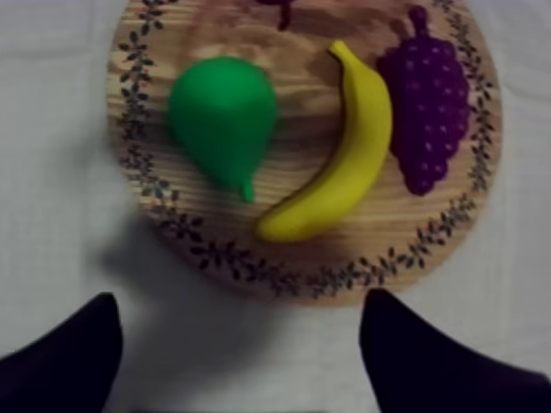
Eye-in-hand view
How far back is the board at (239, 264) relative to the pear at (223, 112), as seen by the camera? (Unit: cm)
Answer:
4.3 centimeters more distance.
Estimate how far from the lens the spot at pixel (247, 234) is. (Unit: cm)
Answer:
About 28.2 centimeters.
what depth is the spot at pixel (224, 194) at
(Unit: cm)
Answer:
That's 28.1 centimeters.
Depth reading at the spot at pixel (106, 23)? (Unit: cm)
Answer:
Close to 26.9 centimeters.
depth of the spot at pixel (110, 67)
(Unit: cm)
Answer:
That's 26.2 centimeters.
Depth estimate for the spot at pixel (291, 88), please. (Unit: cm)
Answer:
Estimated at 29.3 centimeters.
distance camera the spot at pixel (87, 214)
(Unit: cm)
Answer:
Estimated at 27.1 centimeters.
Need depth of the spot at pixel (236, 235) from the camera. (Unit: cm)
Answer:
It's 28.1 centimeters away.
